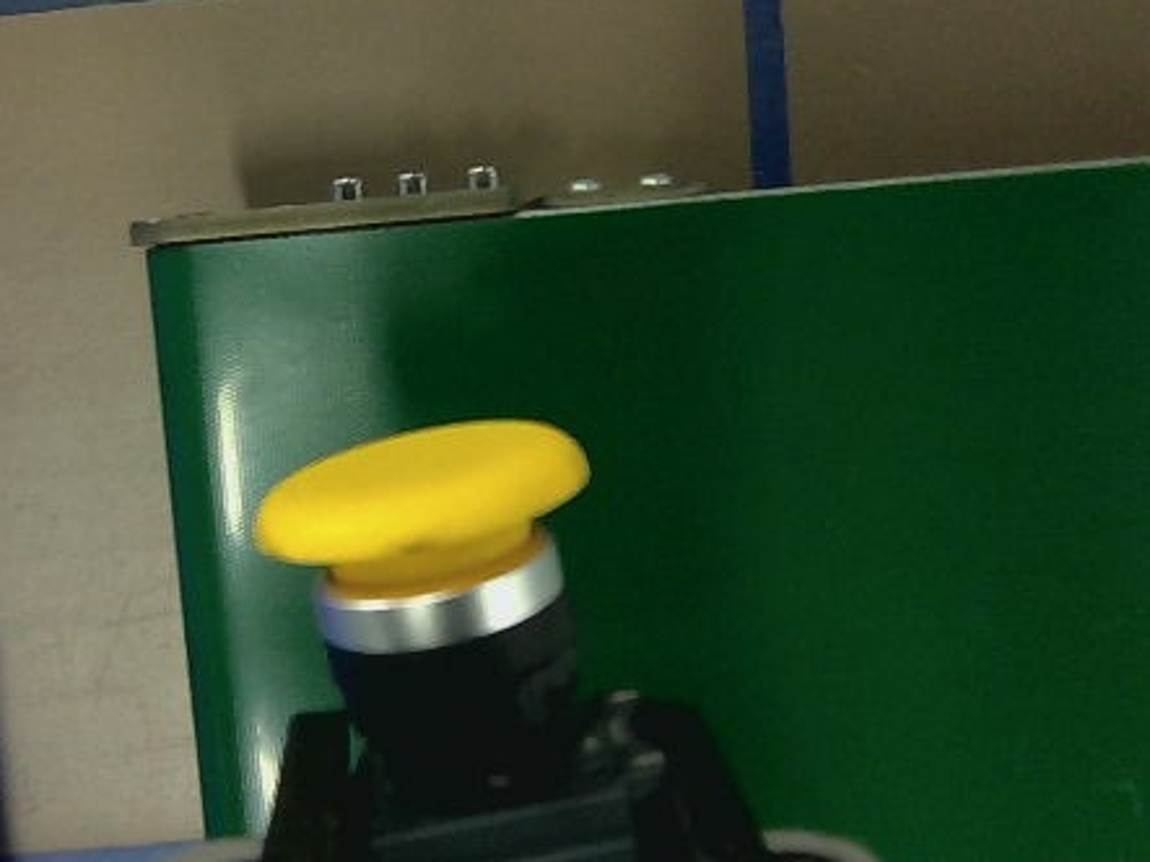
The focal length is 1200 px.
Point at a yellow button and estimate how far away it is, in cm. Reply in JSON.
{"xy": [424, 510], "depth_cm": 14.2}
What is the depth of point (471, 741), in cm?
13.7
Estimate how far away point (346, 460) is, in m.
0.160
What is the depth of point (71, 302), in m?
0.325
